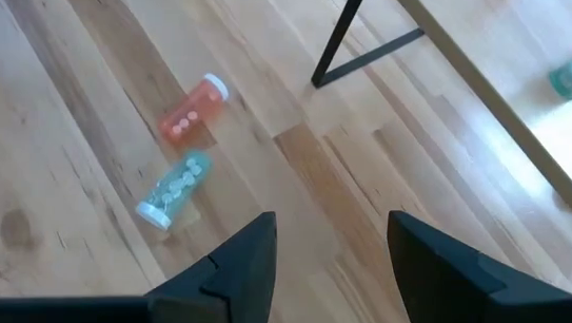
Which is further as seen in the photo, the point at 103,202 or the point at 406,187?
the point at 406,187

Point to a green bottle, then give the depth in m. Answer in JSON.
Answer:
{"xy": [174, 190], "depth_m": 0.264}

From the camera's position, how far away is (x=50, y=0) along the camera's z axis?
31.9 centimetres

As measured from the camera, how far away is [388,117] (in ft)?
1.153

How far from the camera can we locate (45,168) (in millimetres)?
264

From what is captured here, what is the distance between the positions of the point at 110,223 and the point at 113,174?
0.038m

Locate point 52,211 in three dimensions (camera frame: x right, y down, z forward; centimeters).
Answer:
(-16.8, 3.6, 25.3)

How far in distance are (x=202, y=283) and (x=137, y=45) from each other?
1.021 ft

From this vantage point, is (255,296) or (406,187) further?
(406,187)

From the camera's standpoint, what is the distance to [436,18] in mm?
204

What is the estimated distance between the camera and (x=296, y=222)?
0.289 m

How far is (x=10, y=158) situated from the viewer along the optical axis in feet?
0.857

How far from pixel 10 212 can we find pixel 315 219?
8.82 inches

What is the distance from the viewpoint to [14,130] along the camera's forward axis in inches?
10.60

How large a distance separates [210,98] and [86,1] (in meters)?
0.149

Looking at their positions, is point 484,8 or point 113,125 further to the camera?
point 113,125

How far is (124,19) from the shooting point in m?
0.328

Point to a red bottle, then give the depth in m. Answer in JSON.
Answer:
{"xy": [195, 111], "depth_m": 0.306}

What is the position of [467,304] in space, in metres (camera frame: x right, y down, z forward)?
(0.034, 0.027, 0.061)
